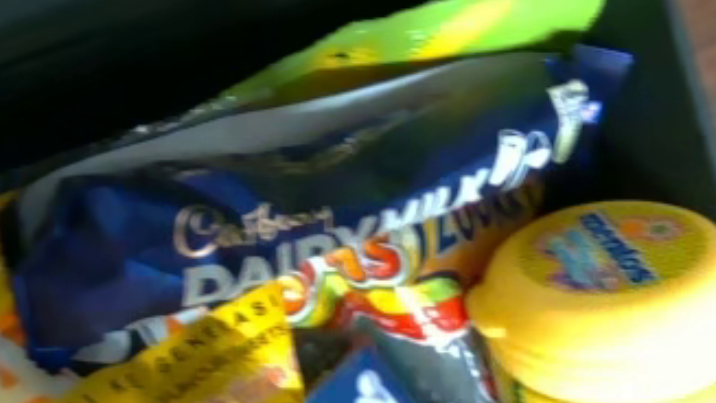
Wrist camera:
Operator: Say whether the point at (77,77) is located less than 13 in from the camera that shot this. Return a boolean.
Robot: true
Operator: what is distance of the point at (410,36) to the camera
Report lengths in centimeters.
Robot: 16.6 cm
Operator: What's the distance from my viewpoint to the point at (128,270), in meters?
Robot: 0.118 m
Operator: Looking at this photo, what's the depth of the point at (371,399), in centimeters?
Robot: 17.2 cm
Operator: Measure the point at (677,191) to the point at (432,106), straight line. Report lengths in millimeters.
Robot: 62 mm
